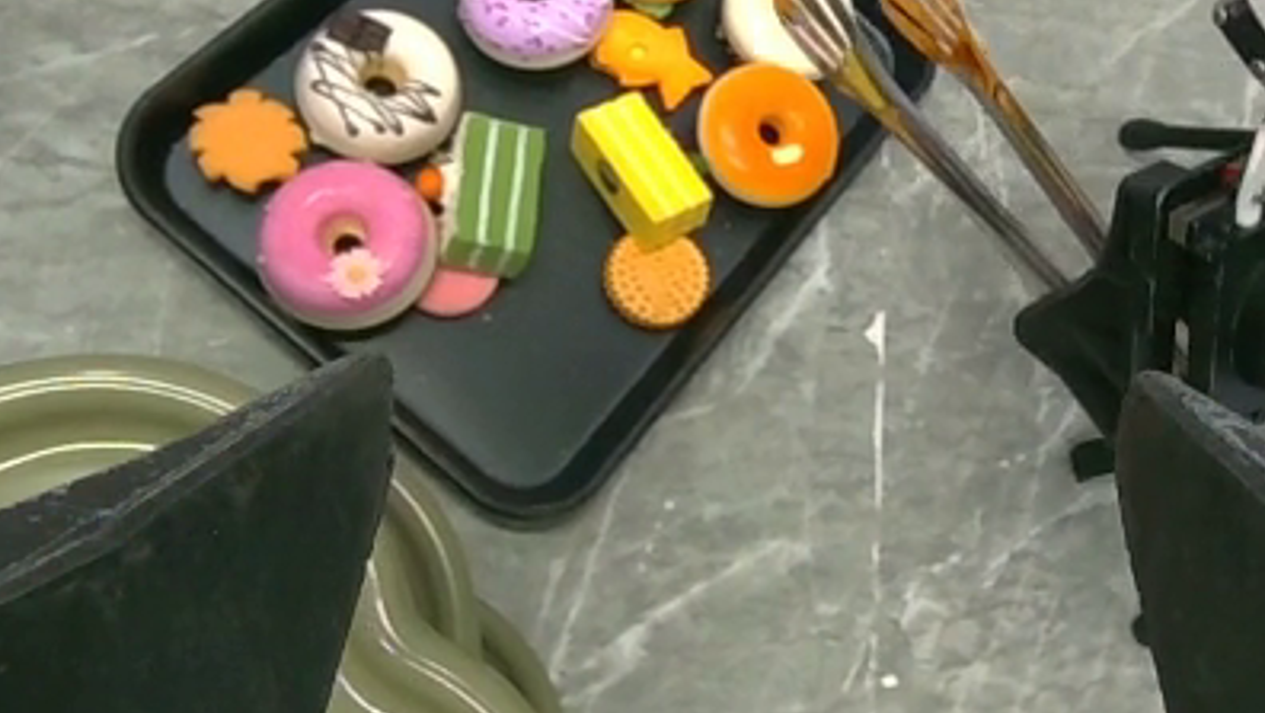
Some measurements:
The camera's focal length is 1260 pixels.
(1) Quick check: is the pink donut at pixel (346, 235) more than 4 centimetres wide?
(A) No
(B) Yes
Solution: B
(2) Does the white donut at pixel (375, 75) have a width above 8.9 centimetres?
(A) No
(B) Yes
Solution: A
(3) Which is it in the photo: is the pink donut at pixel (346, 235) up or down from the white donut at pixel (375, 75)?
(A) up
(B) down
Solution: B
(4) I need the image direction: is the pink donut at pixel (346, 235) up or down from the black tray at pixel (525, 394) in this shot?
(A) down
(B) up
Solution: B
